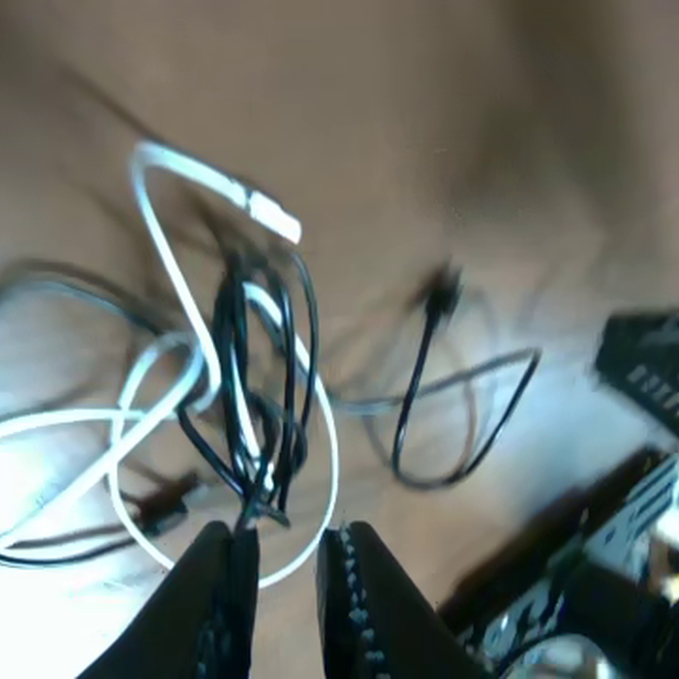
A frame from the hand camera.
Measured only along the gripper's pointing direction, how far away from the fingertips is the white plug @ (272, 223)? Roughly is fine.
18 centimeters
